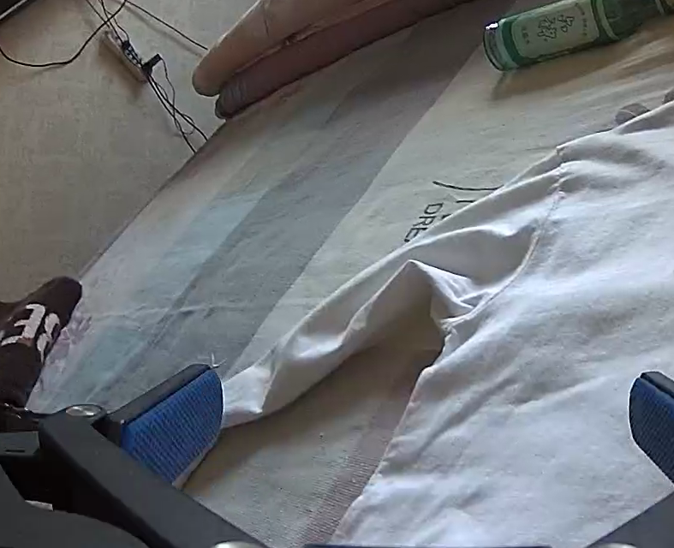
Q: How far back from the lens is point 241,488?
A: 362mm.
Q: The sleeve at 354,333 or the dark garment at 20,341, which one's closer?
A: The sleeve is nearer.
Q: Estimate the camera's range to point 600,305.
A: About 275mm from the camera.
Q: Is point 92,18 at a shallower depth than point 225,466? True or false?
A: False.
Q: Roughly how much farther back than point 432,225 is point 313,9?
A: Point 313,9 is farther by 633mm.
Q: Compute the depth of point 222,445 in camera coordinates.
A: Around 411mm.
